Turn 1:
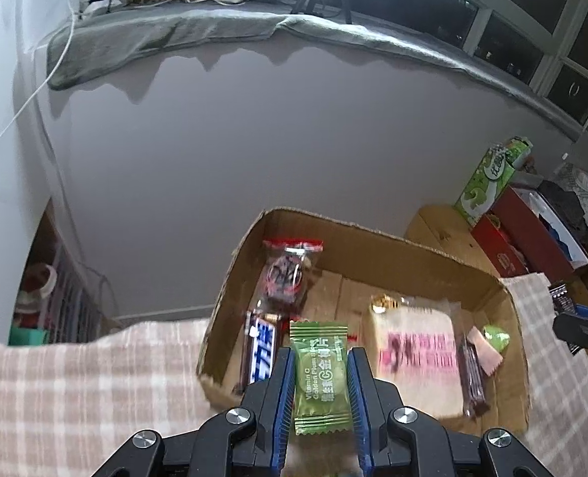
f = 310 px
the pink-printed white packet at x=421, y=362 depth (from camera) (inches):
9
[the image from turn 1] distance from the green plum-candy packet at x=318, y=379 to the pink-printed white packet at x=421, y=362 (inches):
6
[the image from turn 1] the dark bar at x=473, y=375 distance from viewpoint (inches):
9
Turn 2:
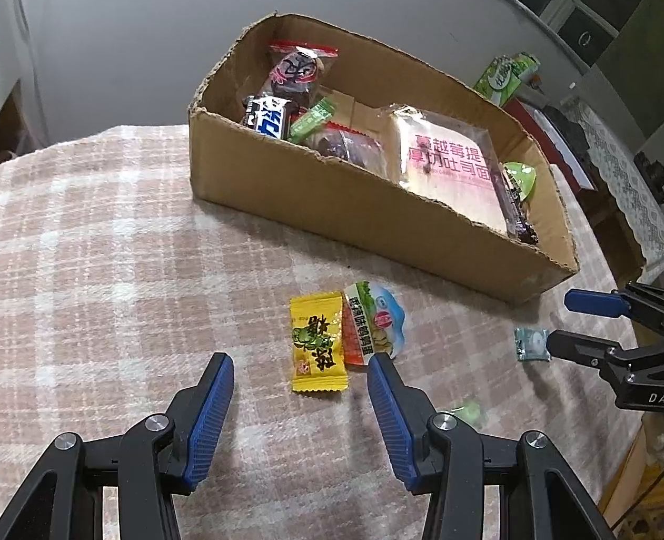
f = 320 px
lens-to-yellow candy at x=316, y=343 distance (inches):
6
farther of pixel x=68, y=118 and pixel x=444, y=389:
pixel x=68, y=118
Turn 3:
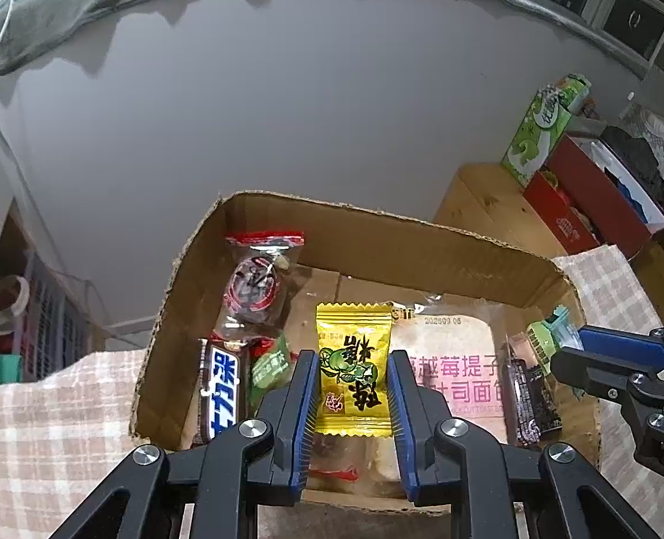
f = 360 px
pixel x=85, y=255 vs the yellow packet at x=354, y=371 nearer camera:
yellow packet at x=354, y=371
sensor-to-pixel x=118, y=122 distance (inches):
18
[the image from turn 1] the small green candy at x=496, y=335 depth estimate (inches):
10
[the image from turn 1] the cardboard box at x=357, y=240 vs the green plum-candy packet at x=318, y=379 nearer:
green plum-candy packet
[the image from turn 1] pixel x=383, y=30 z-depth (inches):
23
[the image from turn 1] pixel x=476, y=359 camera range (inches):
9
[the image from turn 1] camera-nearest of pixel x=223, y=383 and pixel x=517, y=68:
pixel x=223, y=383
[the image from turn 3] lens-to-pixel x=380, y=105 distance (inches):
24
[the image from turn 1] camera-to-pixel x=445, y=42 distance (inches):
47
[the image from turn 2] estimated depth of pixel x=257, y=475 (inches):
5
